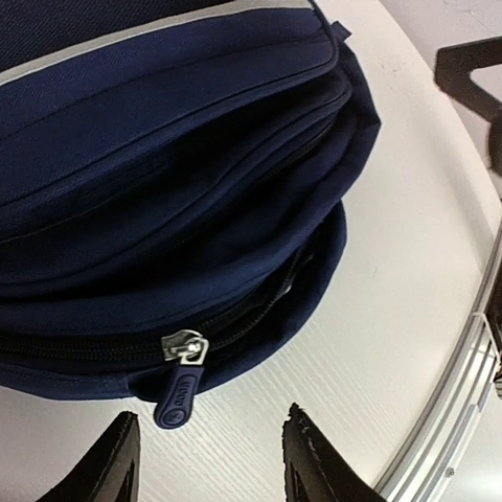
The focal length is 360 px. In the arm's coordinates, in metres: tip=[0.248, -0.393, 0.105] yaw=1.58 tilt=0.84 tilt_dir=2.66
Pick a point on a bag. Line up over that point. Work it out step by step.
Bag: at (122, 175)
Spot straight below the gripper: (185, 409)
Offset right in the image ≈ -0.028 m
Offset up in the image ≈ 0.078 m
Image right, in the arm's axes = (cos(yaw), sin(yaw)) = (cos(1.58), sin(1.58)) = (-0.009, 1.000)
Image up, in the arm's axes = (-sin(yaw), cos(yaw)) = (-1.000, -0.009)
Move = offset right × image right + offset up × image up = -0.028 × (-0.009, 1.000) + 0.078 × (-1.000, -0.009) = (-0.078, -0.029) m
Target = tip + move = (0.248, -0.393) + (-0.078, -0.029) = (0.170, -0.422) m
Distance to move = √((-0.078)² + (-0.029)²) = 0.083 m
Lined up to begin with (within 0.02 m)? 0.083 ≥ 0.02, so no
